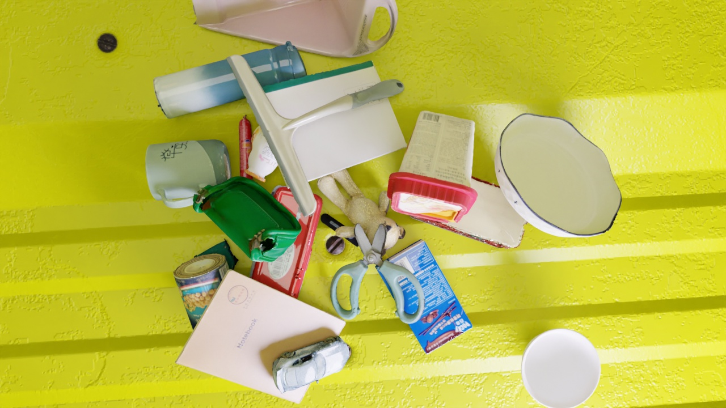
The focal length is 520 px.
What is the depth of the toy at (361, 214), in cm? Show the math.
Opposite edges: (346, 169), (385, 249)
Real size parallel to the image plane ≈ 13.5 cm
Size in pixels = √((385 - 346)² + (249 - 169)²) = 89 px
Distance from the camera = focal length × real size / size in pixels = 520 × 13.5 / 89 = 78.9 cm
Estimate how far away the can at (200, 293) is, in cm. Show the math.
Opposite edges: (225, 257), (189, 320)
Real size parallel to the image plane ≈ 10.5 cm
Size in pixels = √((225 - 189)² + (320 - 257)²) = 73 px
Distance from the camera = focal length × real size / size in pixels = 520 × 10.5 / 73 = 74.8 cm
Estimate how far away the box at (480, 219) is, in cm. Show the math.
Opposite edges: (414, 217), (505, 248)
Real size parallel to the image plane ≈ 14.4 cm
Size in pixels = √((505 - 414)² + (248 - 217)²) = 96 px
Distance from the camera = focal length × real size / size in pixels = 520 × 14.4 / 96 = 78.0 cm
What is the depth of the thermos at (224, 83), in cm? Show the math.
Opposite edges: (156, 100), (302, 61)
Real size parallel to the image plane ≈ 22.7 cm
Size in pixels = √((302 - 156)² + (100 - 61)²) = 151 px
Distance from the camera = focal length × real size / size in pixels = 520 × 22.7 / 151 = 78.2 cm
